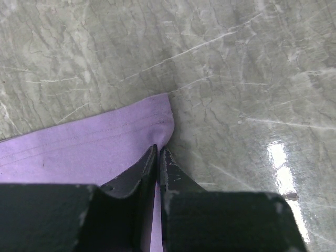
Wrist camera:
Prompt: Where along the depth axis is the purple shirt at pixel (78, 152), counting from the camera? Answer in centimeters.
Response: Approximately 17cm.

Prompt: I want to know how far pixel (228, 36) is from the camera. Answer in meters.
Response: Approximately 0.14m.

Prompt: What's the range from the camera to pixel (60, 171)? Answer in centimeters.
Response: Approximately 18cm.

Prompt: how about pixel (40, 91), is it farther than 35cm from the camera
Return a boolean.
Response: False

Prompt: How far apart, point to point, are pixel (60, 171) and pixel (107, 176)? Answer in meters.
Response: Approximately 0.04m.

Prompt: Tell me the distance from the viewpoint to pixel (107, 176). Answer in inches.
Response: Approximately 7in.

